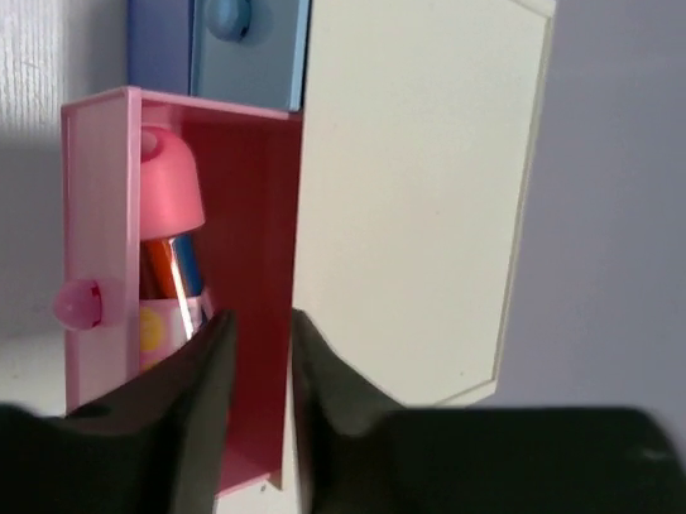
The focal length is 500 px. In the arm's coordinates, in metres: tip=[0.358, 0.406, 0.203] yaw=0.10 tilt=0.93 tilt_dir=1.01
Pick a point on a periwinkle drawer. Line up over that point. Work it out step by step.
Periwinkle drawer: at (215, 22)
Where the gripper would land: (177, 287)
Offset right in the image ≈ 0.023 m
Offset up in the image ≈ 0.100 m
Image right, in the arm's axes = (cos(yaw), sin(yaw)) = (cos(0.10), sin(0.10)) = (0.995, 0.100)
Image up, in the arm's axes = (-sin(yaw), cos(yaw)) = (-0.100, 0.995)
Move = offset right × image right + offset up × image up = 0.023 × (0.995, 0.100) + 0.100 × (-0.100, 0.995) = (0.013, 0.102) m
Goal = tip + move = (0.358, 0.406) + (0.013, 0.102) = (0.371, 0.508) m
Distance to move = √(0.013² + 0.102²) = 0.103 m
Lined up before moving (within 0.02 m)? 0.103 ≥ 0.02, so no
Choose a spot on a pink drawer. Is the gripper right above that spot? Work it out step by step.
Pink drawer: at (240, 221)
Where the gripper would land: (177, 287)
Offset right in the image ≈ 0.036 m
Offset up in the image ≈ 0.022 m
Image right, in the arm's axes = (cos(yaw), sin(yaw)) = (cos(0.10), sin(0.10)) = (0.995, 0.100)
Image up, in the arm's axes = (-sin(yaw), cos(yaw)) = (-0.100, 0.995)
Move = offset right × image right + offset up × image up = 0.036 × (0.995, 0.100) + 0.022 × (-0.100, 0.995) = (0.034, 0.025) m
Goal = tip + move = (0.358, 0.406) + (0.034, 0.025) = (0.392, 0.431) m
Distance to move = √(0.034² + 0.025²) = 0.042 m
Lined up (within 0.02 m)? 0.042 ≥ 0.02, so no
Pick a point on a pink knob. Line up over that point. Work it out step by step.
Pink knob: at (77, 302)
Where the gripper would land: (177, 287)
Offset right in the image ≈ -0.034 m
Offset up in the image ≈ -0.002 m
Image right, in the arm's axes = (cos(yaw), sin(yaw)) = (cos(0.10), sin(0.10)) = (0.995, 0.100)
Image up, in the arm's axes = (-sin(yaw), cos(yaw)) = (-0.100, 0.995)
Move = offset right × image right + offset up × image up = -0.034 × (0.995, 0.100) + (-0.002) × (-0.100, 0.995) = (-0.034, -0.005) m
Goal = tip + move = (0.358, 0.406) + (-0.034, -0.005) = (0.324, 0.401) m
Distance to move = √((-0.034)² + (-0.005)²) = 0.034 m
Lined up before moving (within 0.02 m)? 0.034 ≥ 0.02, so no
